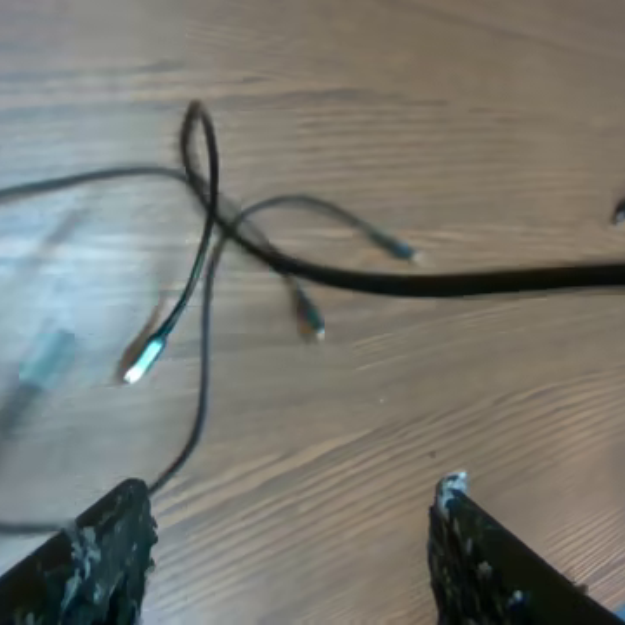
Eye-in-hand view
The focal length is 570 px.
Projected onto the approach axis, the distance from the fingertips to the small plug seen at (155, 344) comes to 25.4cm.
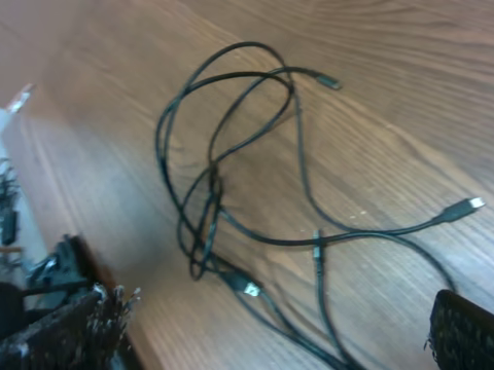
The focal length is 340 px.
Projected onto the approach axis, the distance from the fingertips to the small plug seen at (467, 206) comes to 17.1cm.
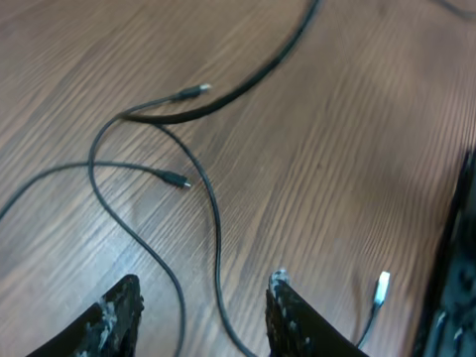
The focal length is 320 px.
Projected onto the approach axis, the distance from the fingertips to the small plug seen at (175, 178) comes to 24.1cm.
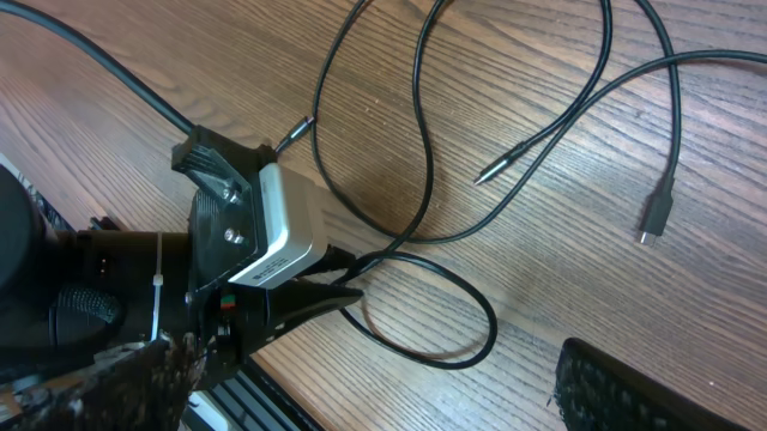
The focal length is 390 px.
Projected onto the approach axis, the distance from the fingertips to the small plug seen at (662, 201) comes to 13.8cm.
